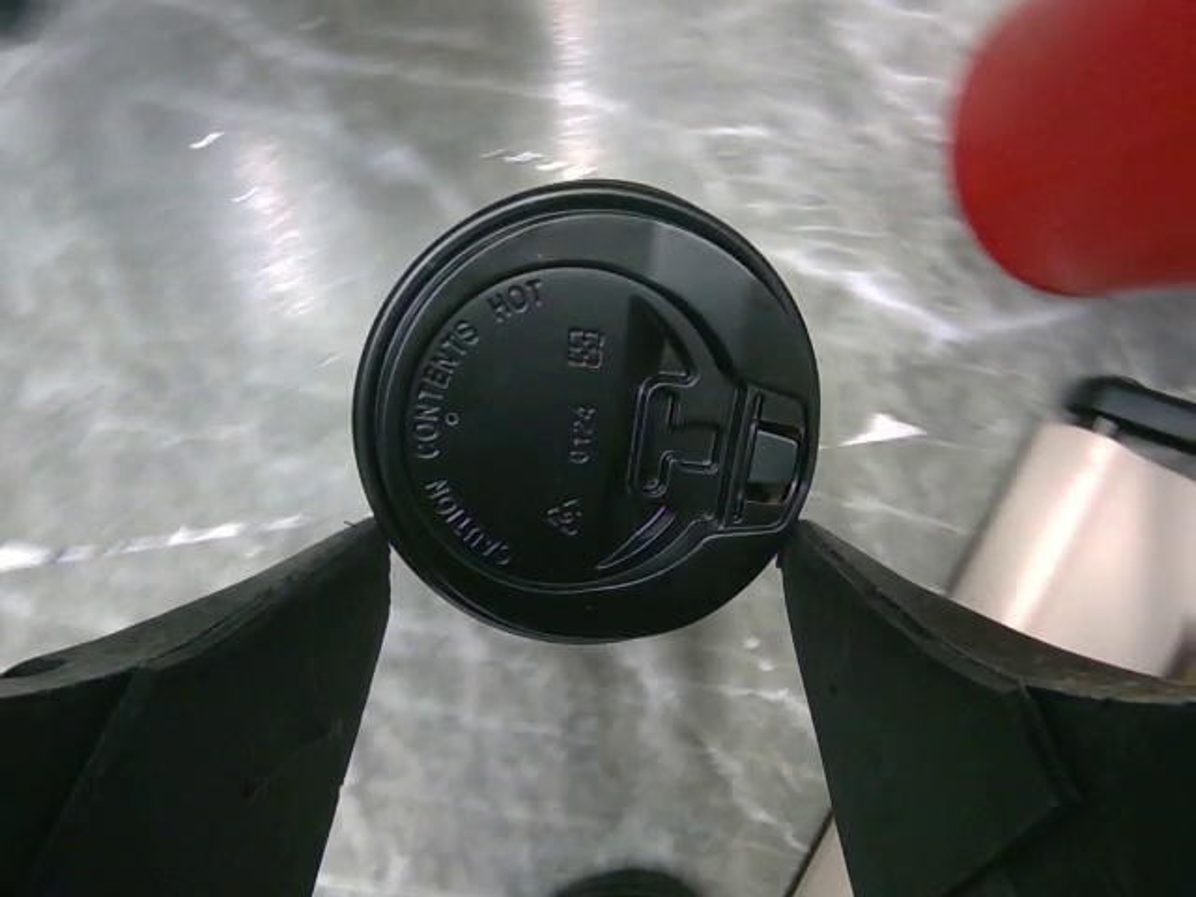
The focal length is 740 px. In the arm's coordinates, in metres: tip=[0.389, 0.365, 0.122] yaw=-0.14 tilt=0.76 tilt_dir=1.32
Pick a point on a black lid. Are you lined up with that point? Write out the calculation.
Black lid: pixel (587, 397)
Spot straight below the gripper: (585, 535)
Offset right in the image ≈ 0.000 m
Offset up in the image ≈ 0.029 m
Image right, in the arm's axes = (cos(yaw), sin(yaw)) = (cos(-0.14), sin(-0.14)) = (0.990, -0.140)
Image up, in the arm's axes = (-sin(yaw), cos(yaw)) = (0.140, 0.990)
Move = offset right × image right + offset up × image up = 0.000 × (0.990, -0.140) + 0.029 × (0.140, 0.990) = (0.004, 0.029) m
Goal = tip + move = (0.389, 0.365) + (0.004, 0.029) = (0.393, 0.394) m
Distance to move = √(0.004² + 0.029²) = 0.029 m
Lined up (within 0.02 m)? 0.029 ≥ 0.02, so no
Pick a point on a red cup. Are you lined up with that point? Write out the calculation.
Red cup: pixel (1073, 141)
Spot straight below the gripper: (585, 535)
Offset right in the image ≈ 0.133 m
Offset up in the image ≈ 0.094 m
Image right, in the arm's axes = (cos(yaw), sin(yaw)) = (cos(-0.14), sin(-0.14)) = (0.990, -0.140)
Image up, in the arm's axes = (-sin(yaw), cos(yaw)) = (0.140, 0.990)
Move = offset right × image right + offset up × image up = 0.133 × (0.990, -0.140) + 0.094 × (0.140, 0.990) = (0.145, 0.074) m
Goal = tip + move = (0.389, 0.365) + (0.145, 0.074) = (0.534, 0.439) m
Distance to move = √(0.145² + 0.074²) = 0.163 m
Lined up (within 0.02 m)? 0.163 ≥ 0.02, so no
